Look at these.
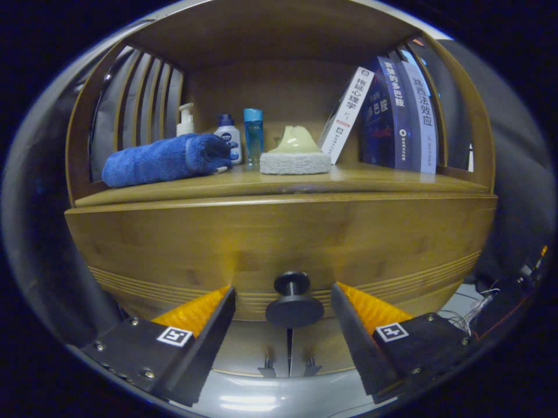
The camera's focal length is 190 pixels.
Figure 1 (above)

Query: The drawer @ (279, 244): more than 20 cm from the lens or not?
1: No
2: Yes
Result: 1
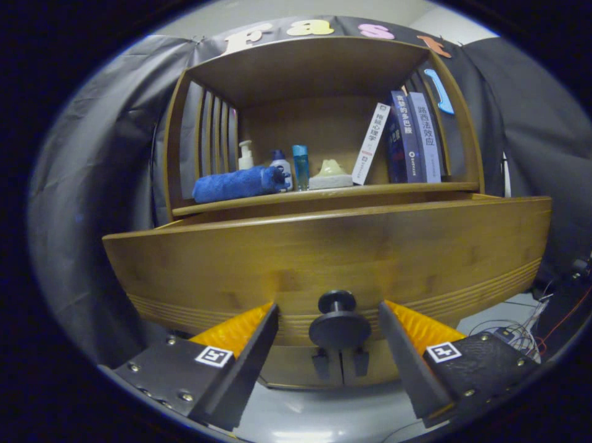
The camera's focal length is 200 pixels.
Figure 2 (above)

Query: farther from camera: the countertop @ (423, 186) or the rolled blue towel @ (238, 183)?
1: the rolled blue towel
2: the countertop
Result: 1
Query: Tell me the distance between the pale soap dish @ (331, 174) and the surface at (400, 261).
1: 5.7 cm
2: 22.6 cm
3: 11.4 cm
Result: 2
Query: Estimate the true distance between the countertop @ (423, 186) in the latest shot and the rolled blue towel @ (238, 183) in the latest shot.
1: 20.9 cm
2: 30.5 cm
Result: 2
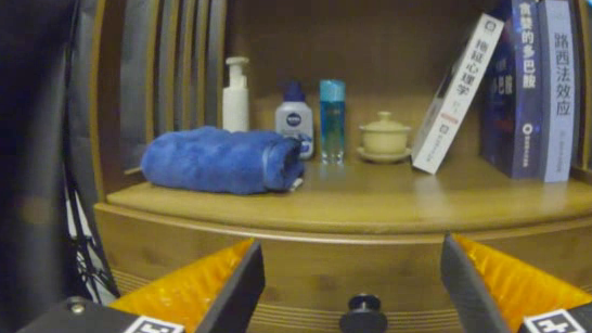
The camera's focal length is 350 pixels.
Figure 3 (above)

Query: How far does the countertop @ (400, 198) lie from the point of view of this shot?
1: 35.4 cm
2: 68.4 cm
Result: 1
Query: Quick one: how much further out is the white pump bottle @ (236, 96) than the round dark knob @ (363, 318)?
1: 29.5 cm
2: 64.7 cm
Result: 1
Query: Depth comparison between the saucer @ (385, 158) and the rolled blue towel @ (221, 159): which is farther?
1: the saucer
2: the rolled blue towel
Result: 1
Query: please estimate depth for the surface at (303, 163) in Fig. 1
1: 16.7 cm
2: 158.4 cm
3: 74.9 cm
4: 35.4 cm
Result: 1
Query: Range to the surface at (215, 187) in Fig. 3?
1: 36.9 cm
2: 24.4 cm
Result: 1
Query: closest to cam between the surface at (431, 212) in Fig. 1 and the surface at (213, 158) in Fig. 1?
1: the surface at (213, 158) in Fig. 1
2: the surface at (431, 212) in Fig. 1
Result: 2
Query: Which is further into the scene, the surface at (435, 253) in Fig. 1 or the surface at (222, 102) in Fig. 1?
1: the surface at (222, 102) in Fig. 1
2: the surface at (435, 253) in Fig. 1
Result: 1
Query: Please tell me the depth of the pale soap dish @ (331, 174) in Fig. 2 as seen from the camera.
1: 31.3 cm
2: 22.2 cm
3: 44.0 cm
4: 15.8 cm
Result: 1
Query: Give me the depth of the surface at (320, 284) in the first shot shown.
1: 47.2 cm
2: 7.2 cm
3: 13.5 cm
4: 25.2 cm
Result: 3
